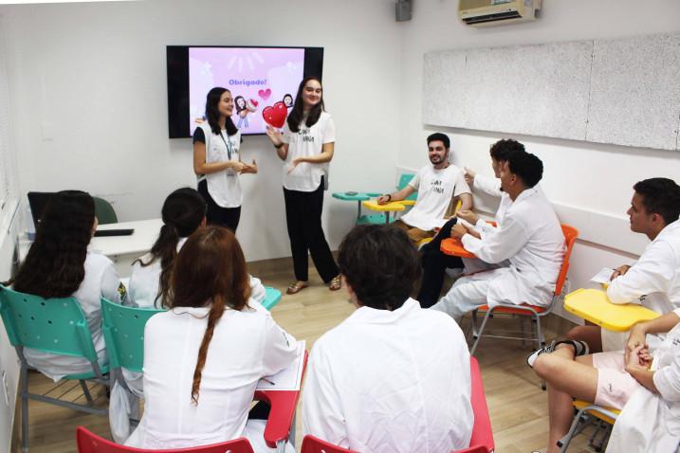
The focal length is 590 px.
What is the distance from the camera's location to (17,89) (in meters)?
4.09

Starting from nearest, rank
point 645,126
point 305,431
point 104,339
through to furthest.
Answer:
point 305,431 < point 104,339 < point 645,126

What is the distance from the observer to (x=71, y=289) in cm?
230

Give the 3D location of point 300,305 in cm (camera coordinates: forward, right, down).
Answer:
(450, -30, 60)

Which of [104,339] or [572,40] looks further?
[572,40]

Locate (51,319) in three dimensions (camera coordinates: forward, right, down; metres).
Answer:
(2.33, -1.14, 0.37)

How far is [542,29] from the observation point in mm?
3988

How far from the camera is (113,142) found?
14.6 ft

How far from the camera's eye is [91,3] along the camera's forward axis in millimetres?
4258

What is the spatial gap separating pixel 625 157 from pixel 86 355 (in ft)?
10.1

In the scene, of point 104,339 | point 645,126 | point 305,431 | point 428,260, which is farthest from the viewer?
point 428,260

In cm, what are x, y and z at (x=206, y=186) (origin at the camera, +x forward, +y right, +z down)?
(433, -98, -30)

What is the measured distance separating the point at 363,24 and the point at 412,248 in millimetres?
4071

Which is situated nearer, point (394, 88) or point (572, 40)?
point (572, 40)

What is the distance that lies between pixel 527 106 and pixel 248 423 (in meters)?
3.06

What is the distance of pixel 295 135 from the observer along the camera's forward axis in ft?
15.1

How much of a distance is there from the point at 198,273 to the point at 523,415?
81.2 inches

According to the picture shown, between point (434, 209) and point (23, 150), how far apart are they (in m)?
3.05

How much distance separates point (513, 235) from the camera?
3.38m

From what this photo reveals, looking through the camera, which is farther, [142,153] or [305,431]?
[142,153]

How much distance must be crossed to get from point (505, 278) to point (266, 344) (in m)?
2.01

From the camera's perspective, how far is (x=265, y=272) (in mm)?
5250

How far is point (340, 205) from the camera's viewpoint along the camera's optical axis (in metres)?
5.51
